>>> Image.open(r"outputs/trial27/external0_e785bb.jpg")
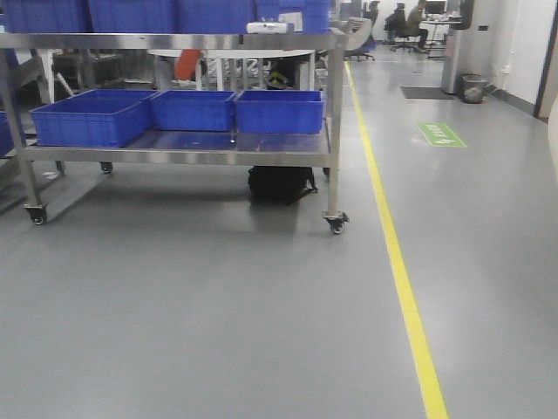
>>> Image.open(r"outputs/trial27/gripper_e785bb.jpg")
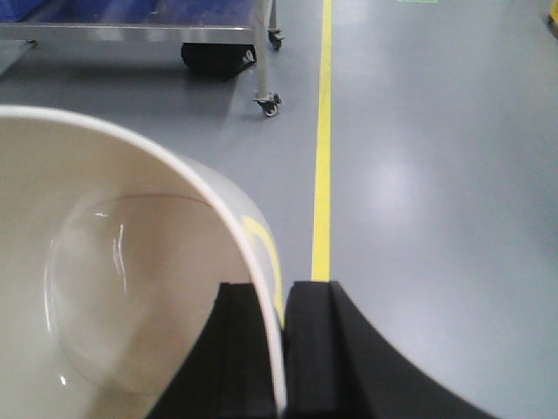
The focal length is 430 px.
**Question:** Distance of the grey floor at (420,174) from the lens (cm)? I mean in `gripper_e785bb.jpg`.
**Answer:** 159

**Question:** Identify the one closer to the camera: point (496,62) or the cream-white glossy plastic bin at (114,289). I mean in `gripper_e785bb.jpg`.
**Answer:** cream-white glossy plastic bin at (114,289)

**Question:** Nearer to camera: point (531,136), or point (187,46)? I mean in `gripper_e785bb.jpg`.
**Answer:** point (531,136)

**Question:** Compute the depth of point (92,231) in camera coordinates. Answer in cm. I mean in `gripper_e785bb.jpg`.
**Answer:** 18

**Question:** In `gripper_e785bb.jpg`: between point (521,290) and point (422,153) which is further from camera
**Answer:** point (422,153)

